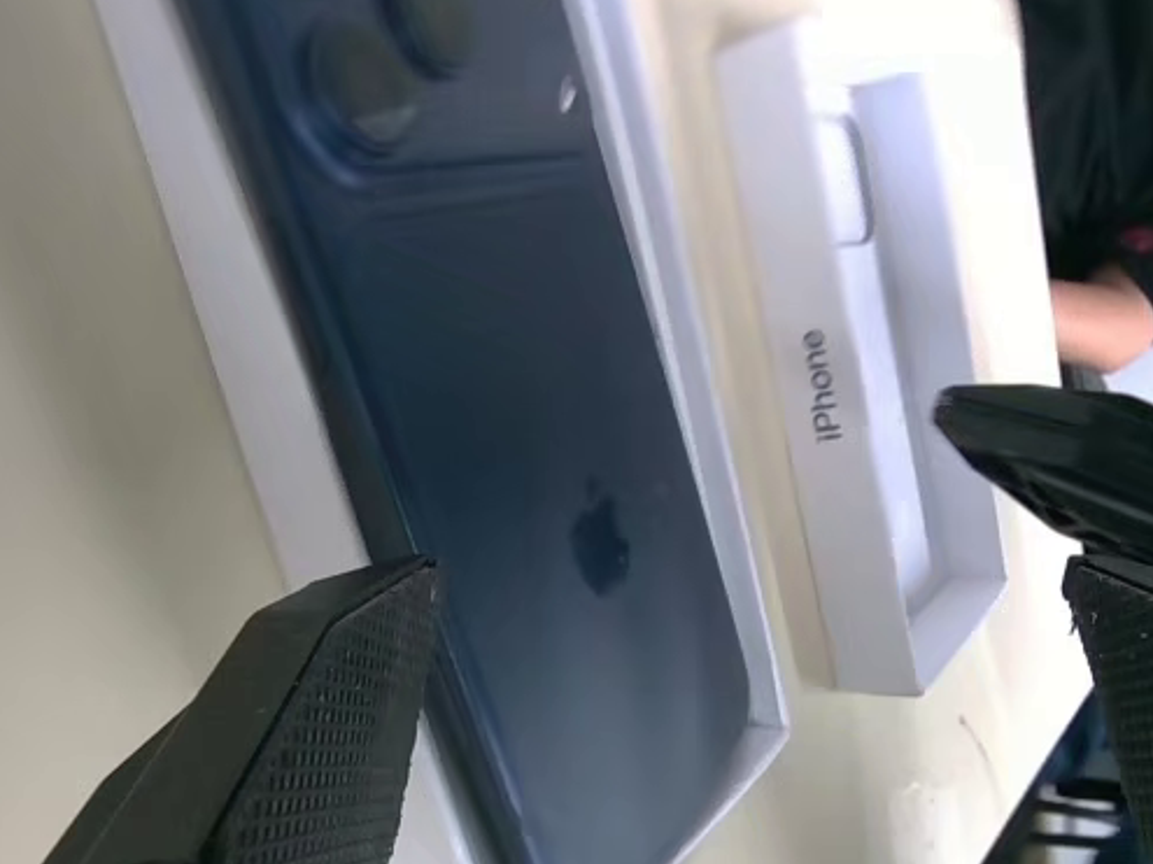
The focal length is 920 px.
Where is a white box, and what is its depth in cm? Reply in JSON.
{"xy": [800, 150], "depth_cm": 24.0}
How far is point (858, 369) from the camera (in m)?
0.245
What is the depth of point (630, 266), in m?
0.164
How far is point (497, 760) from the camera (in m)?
0.126
